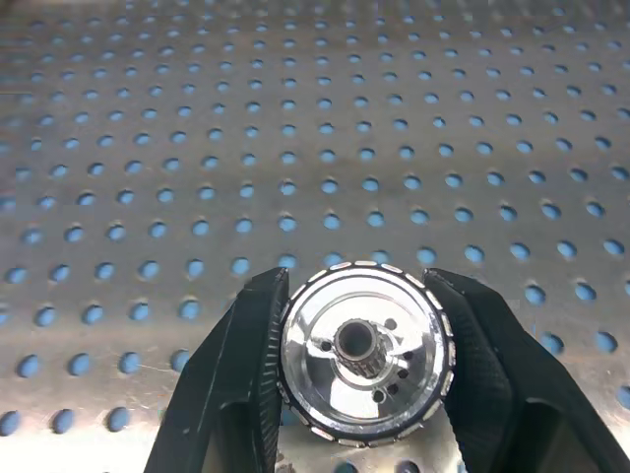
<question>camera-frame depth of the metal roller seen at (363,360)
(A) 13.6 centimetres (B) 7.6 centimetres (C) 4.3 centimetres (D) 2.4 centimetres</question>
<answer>(B) 7.6 centimetres</answer>
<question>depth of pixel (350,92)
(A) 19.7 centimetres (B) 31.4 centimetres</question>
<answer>(A) 19.7 centimetres</answer>
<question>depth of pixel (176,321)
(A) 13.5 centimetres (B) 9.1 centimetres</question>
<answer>(A) 13.5 centimetres</answer>
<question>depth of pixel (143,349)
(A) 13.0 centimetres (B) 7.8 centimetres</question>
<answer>(A) 13.0 centimetres</answer>
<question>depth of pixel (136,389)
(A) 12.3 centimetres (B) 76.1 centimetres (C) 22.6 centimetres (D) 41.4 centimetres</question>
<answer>(A) 12.3 centimetres</answer>
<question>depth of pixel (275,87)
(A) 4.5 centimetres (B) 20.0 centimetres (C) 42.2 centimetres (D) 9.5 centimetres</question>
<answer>(B) 20.0 centimetres</answer>
